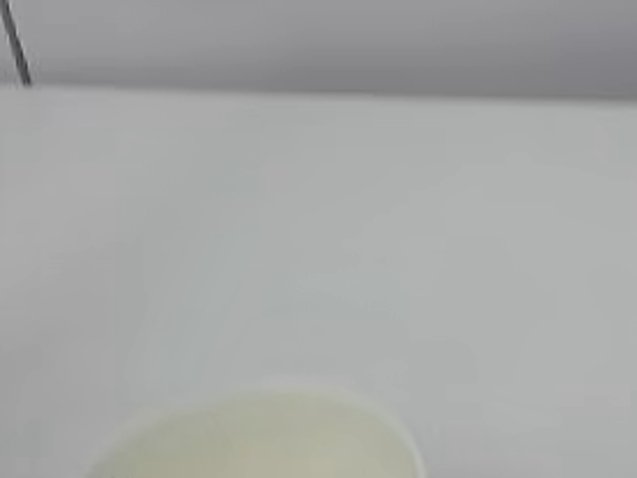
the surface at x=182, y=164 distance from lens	21 in
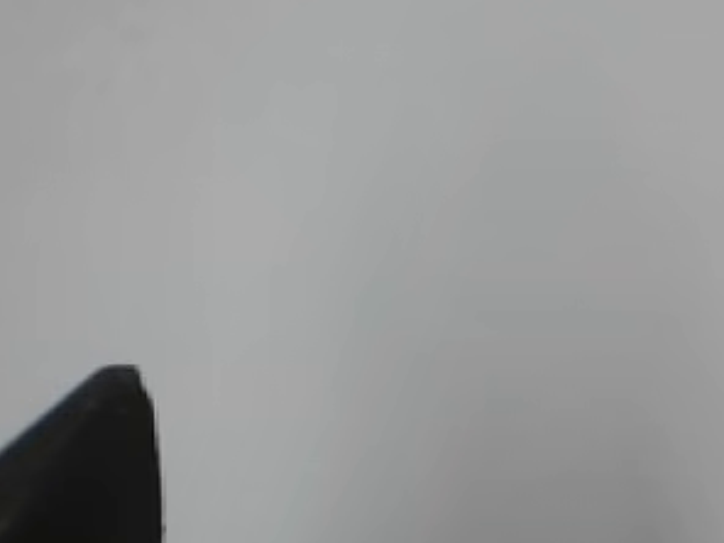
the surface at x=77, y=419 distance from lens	4 in
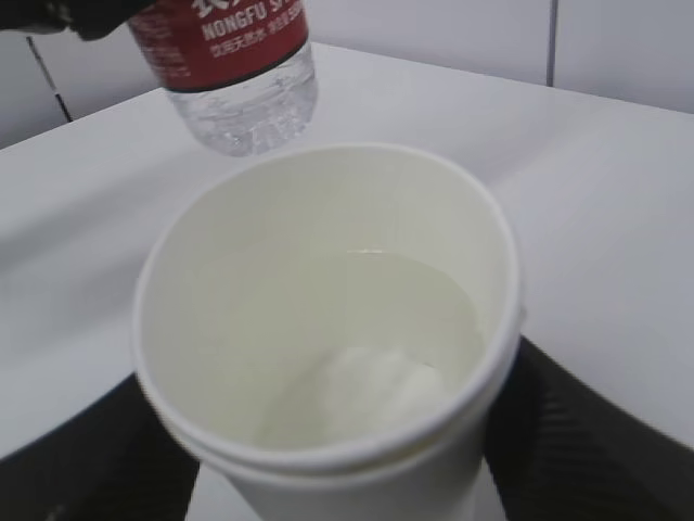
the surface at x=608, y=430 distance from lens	3 in
